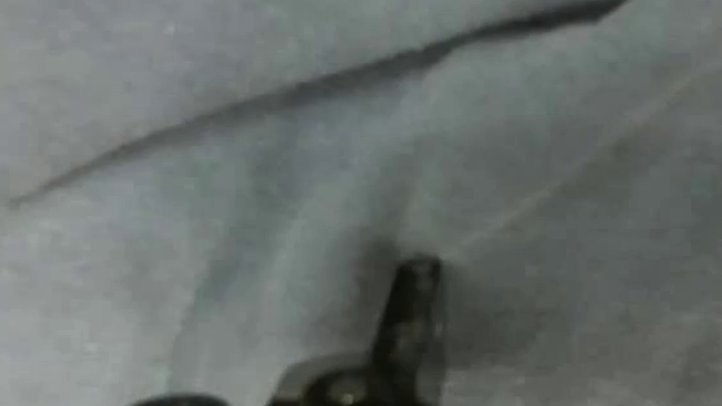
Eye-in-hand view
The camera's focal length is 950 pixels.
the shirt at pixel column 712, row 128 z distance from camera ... 138 millimeters
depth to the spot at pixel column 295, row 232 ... 157 millimeters
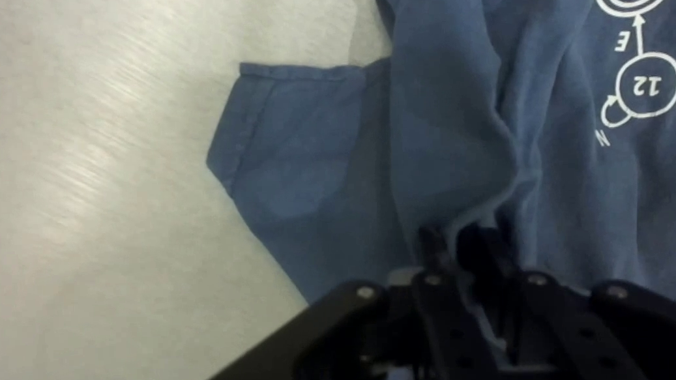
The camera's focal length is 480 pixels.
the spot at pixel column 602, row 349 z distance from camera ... 89 millimeters
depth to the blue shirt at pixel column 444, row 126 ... 161 millimeters
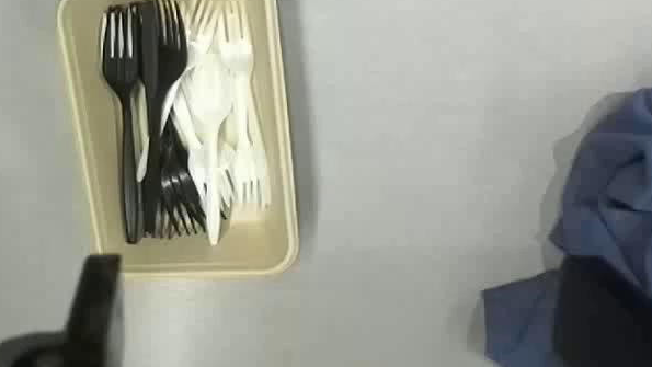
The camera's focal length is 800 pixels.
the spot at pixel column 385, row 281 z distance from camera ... 634 millimeters
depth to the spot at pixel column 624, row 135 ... 540 millimeters
